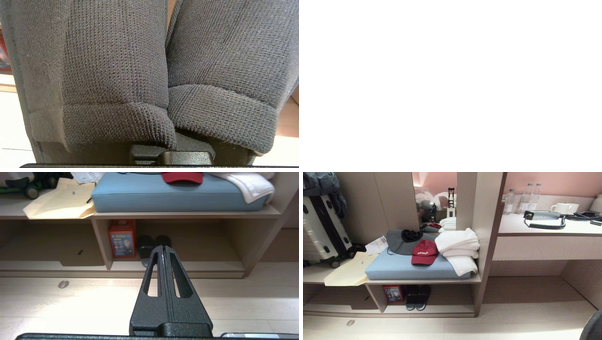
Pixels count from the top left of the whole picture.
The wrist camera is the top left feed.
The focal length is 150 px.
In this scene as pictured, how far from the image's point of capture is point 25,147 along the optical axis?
680 millimetres

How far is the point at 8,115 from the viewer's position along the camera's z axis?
780 millimetres

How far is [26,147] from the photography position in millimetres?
678

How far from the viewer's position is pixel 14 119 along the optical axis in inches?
30.30

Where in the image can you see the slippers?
[112, 70]

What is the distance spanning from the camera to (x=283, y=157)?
2.514 ft

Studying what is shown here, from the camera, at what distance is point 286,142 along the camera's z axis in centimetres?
82.8
